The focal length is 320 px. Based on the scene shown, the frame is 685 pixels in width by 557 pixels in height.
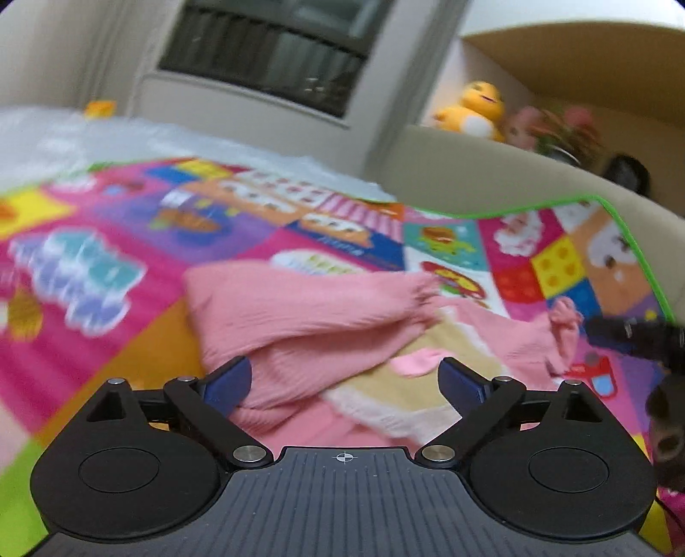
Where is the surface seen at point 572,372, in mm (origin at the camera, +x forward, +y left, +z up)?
(384, -346, -136)

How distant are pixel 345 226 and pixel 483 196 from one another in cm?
42.6

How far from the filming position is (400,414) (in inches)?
7.34

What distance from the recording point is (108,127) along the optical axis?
70.1 cm

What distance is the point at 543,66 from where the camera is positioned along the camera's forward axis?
0.948m

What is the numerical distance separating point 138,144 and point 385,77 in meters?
1.809

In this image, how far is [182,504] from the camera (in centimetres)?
4.2

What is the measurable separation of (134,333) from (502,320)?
1.411 ft

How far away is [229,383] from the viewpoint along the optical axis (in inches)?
4.45

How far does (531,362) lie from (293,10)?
2385mm

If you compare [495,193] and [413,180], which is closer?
[495,193]

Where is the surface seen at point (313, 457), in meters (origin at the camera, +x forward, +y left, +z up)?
(0.061, 0.007, -0.037)

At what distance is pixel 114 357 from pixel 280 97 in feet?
7.210

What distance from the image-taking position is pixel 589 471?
0.044 meters

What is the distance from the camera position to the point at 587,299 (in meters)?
0.442

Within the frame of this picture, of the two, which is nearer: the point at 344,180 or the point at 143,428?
the point at 143,428

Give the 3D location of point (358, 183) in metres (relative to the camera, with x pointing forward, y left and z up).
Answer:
(1.144, -0.047, 0.368)

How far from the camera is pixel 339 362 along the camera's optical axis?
20.2cm

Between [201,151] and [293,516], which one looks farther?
[201,151]

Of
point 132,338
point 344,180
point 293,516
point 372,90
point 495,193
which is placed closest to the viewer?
point 293,516

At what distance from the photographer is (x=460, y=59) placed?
46.36 inches

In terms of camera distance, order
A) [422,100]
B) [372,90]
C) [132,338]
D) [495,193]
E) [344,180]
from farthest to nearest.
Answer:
[372,90] > [422,100] > [344,180] > [495,193] > [132,338]

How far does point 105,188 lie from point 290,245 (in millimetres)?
286
